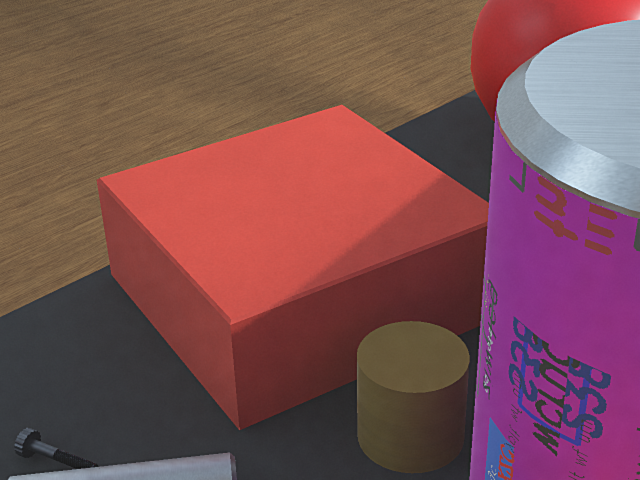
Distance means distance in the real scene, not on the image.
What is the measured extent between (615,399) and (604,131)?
0.129ft

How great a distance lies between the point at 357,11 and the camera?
103.76 inches

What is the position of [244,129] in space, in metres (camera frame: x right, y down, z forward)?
(-0.148, -0.216, 2.132)

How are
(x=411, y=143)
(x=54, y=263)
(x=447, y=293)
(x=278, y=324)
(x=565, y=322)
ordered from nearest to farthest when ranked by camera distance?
(x=565, y=322) < (x=278, y=324) < (x=447, y=293) < (x=411, y=143) < (x=54, y=263)

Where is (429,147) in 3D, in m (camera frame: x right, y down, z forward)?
(0.041, -0.034, 0.405)

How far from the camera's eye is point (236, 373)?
26.9 cm

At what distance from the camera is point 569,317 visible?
15.8 centimetres

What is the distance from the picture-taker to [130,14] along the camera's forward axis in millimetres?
2656

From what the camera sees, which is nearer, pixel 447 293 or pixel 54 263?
pixel 447 293

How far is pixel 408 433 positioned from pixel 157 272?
0.277ft

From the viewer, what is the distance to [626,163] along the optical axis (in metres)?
0.145

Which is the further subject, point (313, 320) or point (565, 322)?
point (313, 320)

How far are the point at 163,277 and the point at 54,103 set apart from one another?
2042 mm

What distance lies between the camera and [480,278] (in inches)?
11.94

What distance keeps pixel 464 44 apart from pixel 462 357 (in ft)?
7.412

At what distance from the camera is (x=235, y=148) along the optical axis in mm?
333

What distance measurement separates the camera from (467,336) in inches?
12.22
